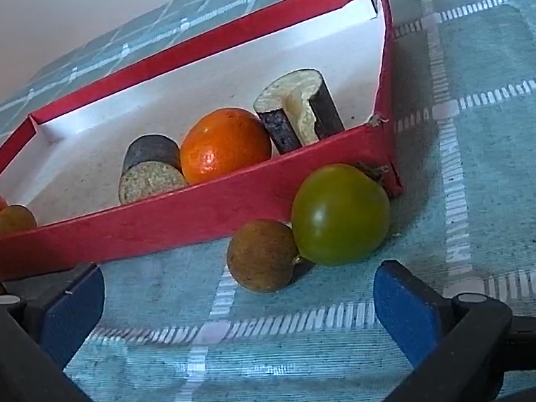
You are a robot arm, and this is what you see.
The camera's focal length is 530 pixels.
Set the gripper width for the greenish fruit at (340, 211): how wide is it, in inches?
1.3 inches

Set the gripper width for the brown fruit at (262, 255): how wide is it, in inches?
1.0 inches

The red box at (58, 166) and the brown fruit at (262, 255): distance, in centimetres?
26.7 centimetres

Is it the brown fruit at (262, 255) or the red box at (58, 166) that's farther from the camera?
The red box

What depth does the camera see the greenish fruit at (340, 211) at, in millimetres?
167 millimetres

